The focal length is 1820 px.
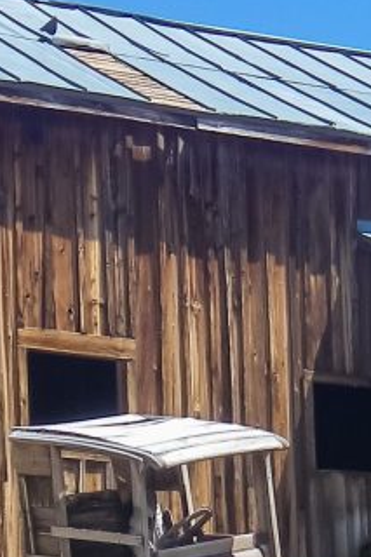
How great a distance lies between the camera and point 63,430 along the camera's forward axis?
37.7 feet

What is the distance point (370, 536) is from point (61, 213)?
4.68 metres

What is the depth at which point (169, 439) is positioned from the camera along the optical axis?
11.3 meters

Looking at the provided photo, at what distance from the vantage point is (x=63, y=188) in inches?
650

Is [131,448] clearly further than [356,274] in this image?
No

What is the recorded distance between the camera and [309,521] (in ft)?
58.5

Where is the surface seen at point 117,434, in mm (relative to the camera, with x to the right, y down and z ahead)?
(-429, 985, 11469)

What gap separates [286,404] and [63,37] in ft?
15.0

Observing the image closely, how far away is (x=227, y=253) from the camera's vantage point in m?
17.6

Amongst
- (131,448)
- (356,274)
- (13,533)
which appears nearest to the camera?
(131,448)

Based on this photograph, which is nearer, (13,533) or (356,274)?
(13,533)

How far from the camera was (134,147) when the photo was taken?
1706 cm

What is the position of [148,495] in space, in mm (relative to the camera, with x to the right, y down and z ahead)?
(-222, 1319, 11028)

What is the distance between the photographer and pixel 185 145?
17.4m

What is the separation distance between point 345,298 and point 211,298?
174cm

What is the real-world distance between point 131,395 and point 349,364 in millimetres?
2780

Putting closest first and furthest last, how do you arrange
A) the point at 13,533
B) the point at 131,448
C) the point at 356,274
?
the point at 131,448 → the point at 13,533 → the point at 356,274

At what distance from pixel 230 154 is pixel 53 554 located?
6948 millimetres

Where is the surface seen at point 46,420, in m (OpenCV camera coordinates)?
(-1.49, 1.52, 19.46)

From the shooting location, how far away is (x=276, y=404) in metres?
17.8

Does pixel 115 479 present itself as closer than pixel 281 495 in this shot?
Yes

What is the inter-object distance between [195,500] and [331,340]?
2.53 meters

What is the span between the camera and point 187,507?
475 inches
